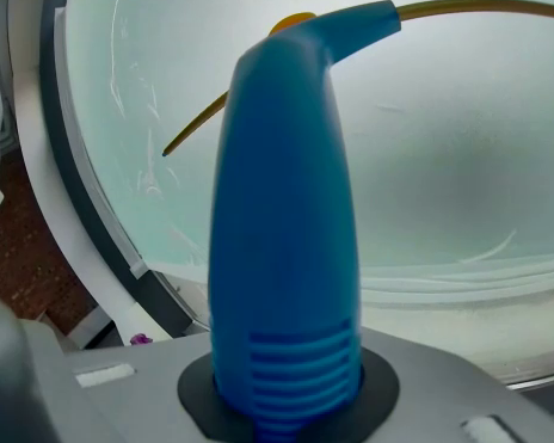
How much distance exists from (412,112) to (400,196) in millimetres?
50

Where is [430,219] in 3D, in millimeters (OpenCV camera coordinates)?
(98, -2, 92)

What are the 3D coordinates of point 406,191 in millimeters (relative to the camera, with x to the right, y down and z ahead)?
(79, -19, 94)

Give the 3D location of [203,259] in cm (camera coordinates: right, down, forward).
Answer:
(-12.2, 6.2, 28.8)

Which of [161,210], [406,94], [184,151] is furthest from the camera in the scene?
[161,210]

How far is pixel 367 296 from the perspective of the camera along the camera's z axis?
15.1 cm

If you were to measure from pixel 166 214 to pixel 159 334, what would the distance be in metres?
0.885

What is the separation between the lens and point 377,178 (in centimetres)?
10.0

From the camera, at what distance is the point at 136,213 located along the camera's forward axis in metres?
0.374

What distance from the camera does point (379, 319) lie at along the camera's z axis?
495 mm

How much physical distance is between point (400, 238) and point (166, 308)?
0.845 m

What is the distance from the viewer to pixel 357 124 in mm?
91

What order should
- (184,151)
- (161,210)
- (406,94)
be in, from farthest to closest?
1. (161,210)
2. (184,151)
3. (406,94)

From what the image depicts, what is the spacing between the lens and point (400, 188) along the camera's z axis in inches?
3.73

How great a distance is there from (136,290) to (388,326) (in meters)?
0.898

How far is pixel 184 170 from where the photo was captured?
194 millimetres

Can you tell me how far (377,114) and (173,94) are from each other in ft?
0.596

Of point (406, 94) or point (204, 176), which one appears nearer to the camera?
point (406, 94)

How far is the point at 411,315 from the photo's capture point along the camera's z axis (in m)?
0.448

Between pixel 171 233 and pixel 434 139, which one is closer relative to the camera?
pixel 434 139

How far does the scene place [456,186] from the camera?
0.075 m

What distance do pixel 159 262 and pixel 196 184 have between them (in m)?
0.409

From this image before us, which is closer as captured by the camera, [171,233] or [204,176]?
[204,176]
